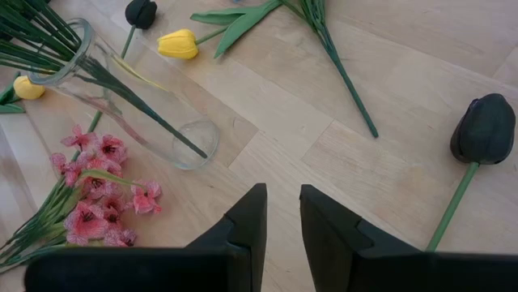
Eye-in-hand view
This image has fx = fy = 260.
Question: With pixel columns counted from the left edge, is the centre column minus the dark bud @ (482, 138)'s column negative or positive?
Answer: Negative.

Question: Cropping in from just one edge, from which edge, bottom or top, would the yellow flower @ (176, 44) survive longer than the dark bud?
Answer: Bottom.

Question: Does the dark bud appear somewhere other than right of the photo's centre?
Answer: No.

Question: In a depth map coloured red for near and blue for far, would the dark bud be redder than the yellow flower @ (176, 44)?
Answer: Yes.

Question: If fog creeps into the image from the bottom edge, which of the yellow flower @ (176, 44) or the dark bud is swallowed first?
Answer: The dark bud.

